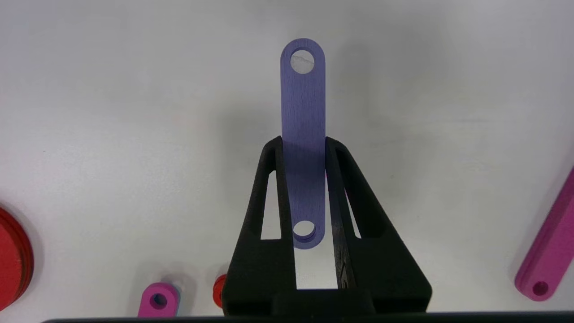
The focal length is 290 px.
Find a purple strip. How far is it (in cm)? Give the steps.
Position in the image: (302, 85)
Opposite edges: (283, 143), (325, 143)
Size in pixels = 325 − 283 = 42 px
Real size ≈ 1.8 cm
Depth = focal length × real size ÷ size in pixels = 290 × 1.8 ÷ 42 = 12.4 cm
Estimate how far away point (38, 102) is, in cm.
15.7
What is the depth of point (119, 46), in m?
0.153
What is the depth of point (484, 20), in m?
0.151
